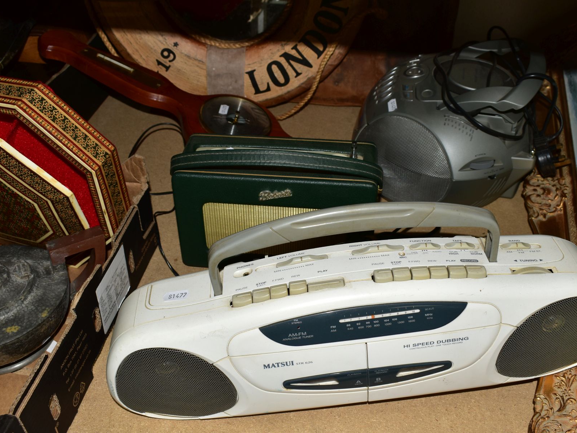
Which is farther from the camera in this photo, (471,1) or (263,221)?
(471,1)

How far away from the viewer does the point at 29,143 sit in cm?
80

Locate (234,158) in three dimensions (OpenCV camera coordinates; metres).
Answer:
(-0.07, -0.08, 0.73)

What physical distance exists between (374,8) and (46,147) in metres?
0.63

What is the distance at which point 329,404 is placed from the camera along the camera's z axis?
67cm

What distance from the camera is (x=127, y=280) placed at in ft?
2.67

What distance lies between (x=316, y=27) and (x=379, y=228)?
611mm

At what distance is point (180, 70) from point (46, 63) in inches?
10.8

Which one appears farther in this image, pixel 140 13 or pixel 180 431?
pixel 140 13

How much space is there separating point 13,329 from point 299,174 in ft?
1.28

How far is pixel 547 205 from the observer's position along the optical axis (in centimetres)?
90

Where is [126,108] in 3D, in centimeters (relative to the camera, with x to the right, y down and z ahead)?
(-35, -23, 118)

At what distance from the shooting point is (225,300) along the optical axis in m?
0.60

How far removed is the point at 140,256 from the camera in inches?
33.6

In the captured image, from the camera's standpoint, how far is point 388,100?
0.90 metres

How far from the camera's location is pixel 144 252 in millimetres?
868

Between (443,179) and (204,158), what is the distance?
14.8 inches

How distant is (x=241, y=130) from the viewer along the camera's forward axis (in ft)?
3.25

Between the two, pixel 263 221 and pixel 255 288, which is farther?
pixel 263 221

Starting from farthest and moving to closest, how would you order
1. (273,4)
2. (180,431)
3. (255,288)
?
(273,4) > (180,431) > (255,288)

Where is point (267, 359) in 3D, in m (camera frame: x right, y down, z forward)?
(-0.02, 0.16, 0.60)

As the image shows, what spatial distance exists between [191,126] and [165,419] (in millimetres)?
530

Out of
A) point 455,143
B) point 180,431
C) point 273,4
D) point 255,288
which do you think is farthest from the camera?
point 273,4
